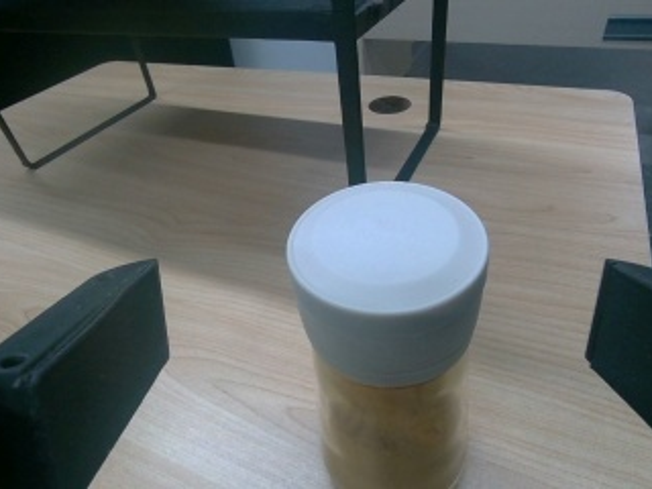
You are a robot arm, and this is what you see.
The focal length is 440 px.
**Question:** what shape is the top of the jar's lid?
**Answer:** the top of the lid is round and flat.

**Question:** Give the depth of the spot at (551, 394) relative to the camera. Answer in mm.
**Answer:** approximately 282 mm

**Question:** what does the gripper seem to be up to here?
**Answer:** reaching to grasp a jar

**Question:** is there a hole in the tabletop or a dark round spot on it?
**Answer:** yes, near the back

